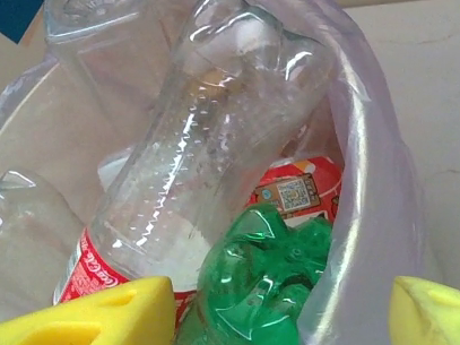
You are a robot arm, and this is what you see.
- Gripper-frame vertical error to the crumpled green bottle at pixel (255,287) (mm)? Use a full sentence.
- The up/down move of the end effector in its own frame that lines it up with the crumpled green bottle at pixel (255,287) is 47 millimetres down.
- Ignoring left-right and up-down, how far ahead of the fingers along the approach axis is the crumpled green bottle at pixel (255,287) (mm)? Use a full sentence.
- The approach-axis offset between the TCP and the crumpled green bottle at pixel (255,287) is 50 millimetres.
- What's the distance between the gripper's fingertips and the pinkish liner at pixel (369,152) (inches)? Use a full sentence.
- The separation between the fingertips and the pinkish liner at pixel (369,152) measures 3 inches.
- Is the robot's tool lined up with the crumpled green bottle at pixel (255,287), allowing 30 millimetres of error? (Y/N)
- N
